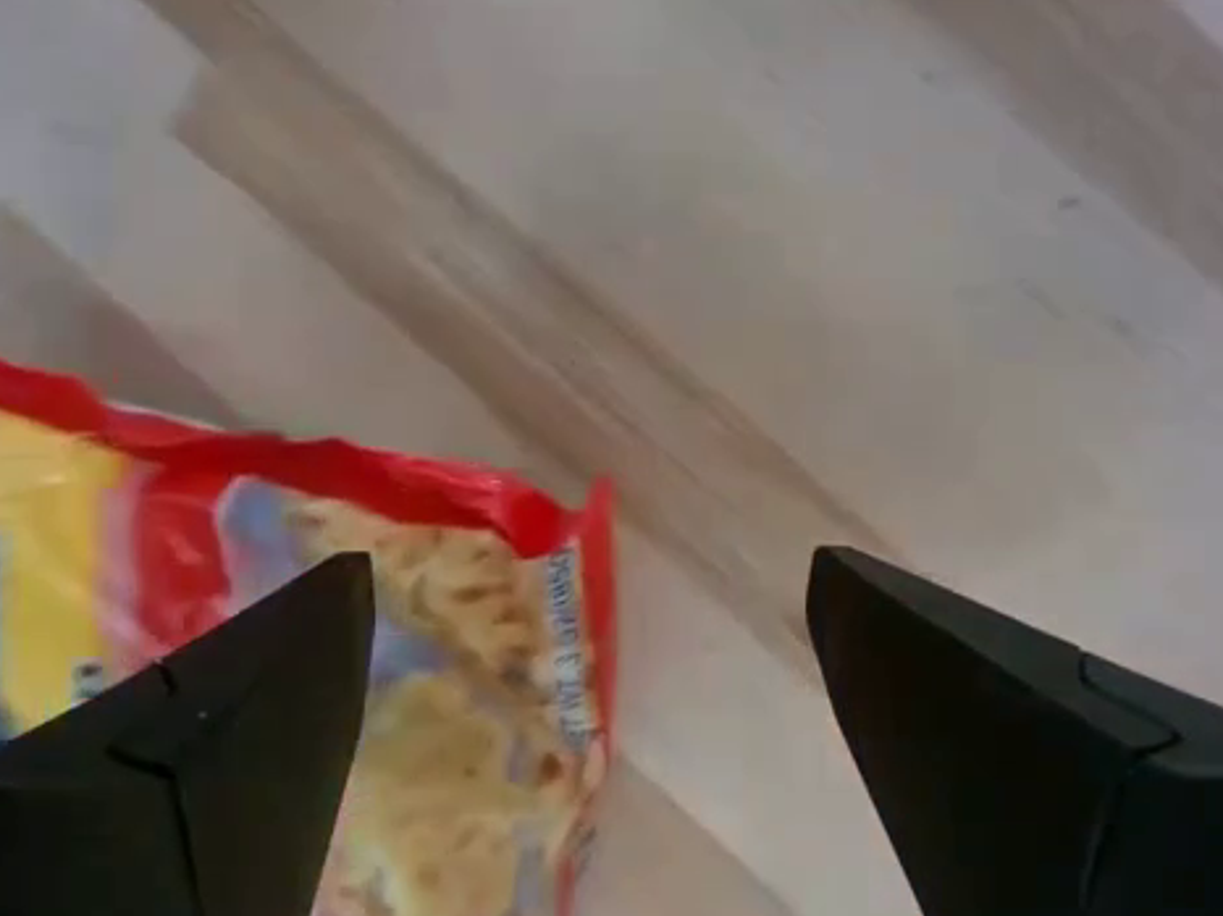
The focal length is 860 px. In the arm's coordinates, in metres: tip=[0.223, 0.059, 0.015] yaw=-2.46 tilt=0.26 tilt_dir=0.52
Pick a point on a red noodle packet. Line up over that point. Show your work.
Red noodle packet: pixel (455, 688)
Going straight down, the gripper lands at: (614, 591)
Error right in the image ~ -0.020 m
Error up in the image ~ -0.016 m
Image right, in the arm's axes = (cos(yaw), sin(yaw)) = (cos(-2.46), sin(-2.46)) = (-0.777, -0.630)
Image up, in the arm's axes = (-sin(yaw), cos(yaw)) = (0.630, -0.777)
Move = error right * image right + error up * image up = -0.020 * (-0.777, -0.630) + (-0.016) * (0.630, -0.777) = (0.005, 0.025) m
Goal = tip + move = (0.223, 0.059) + (0.005, 0.025) = (0.228, 0.084) m
Length of the move = sqrt(0.005**2 + 0.025**2) = 0.025 m
Lined up before the move (within 0.02 m)? 0.025 >= 0.02, so no
